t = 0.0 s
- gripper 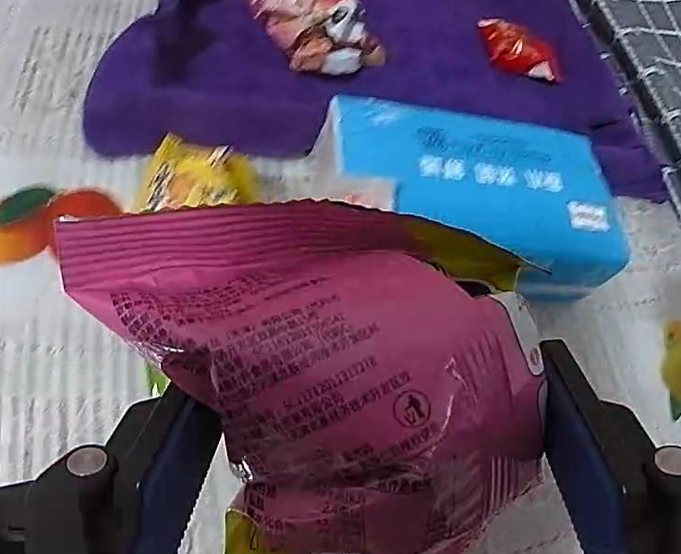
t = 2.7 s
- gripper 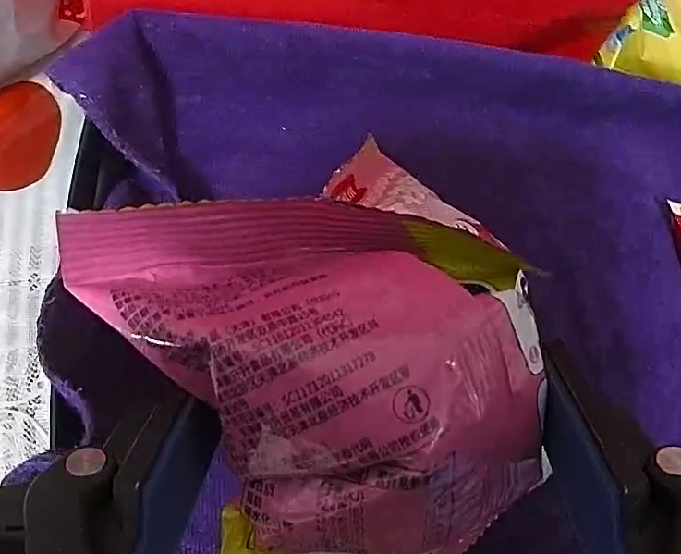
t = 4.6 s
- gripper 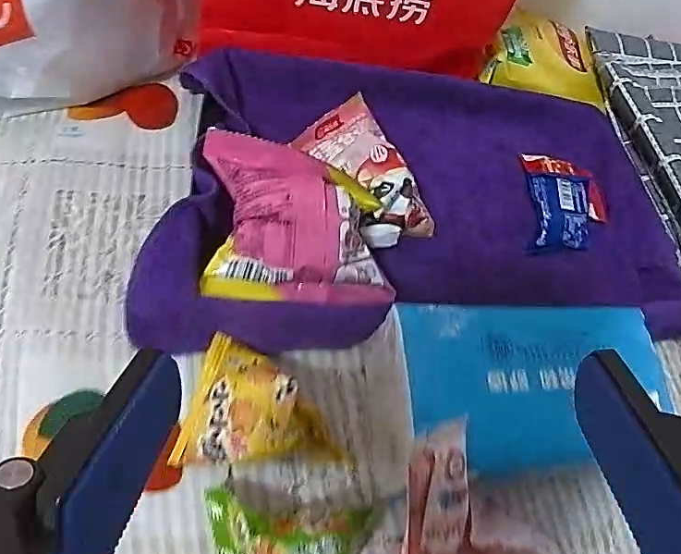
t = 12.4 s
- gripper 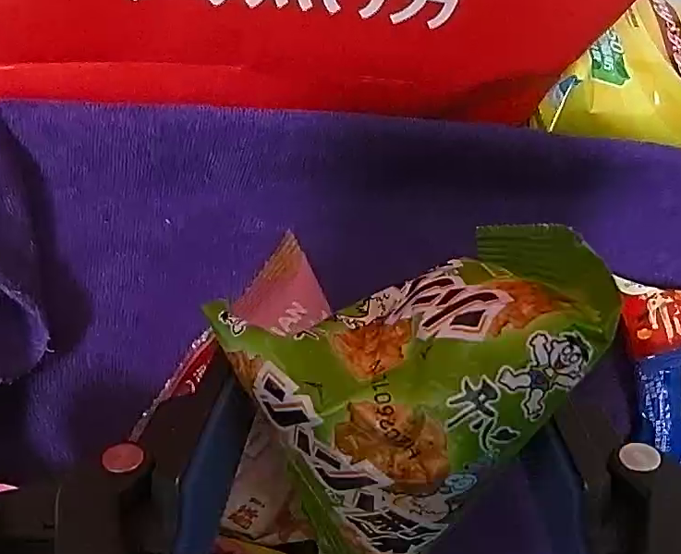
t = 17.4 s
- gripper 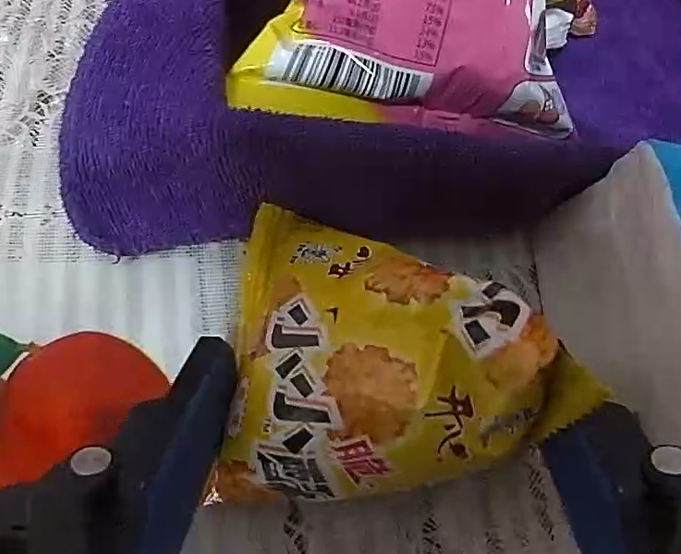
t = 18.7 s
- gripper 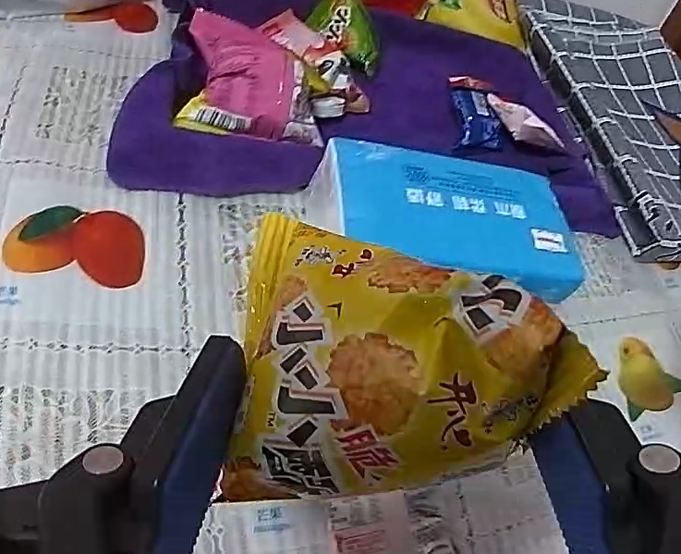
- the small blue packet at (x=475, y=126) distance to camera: 0.43 m
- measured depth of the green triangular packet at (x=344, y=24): 0.43 m
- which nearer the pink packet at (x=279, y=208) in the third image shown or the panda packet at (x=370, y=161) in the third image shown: the pink packet
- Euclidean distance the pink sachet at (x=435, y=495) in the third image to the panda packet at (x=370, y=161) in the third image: 0.20 m
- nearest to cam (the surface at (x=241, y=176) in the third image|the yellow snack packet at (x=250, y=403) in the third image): the yellow snack packet at (x=250, y=403) in the third image
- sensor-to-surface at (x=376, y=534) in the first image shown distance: 0.09 m
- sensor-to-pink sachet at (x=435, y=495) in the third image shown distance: 0.21 m
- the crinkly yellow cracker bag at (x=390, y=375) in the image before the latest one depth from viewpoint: 0.10 m
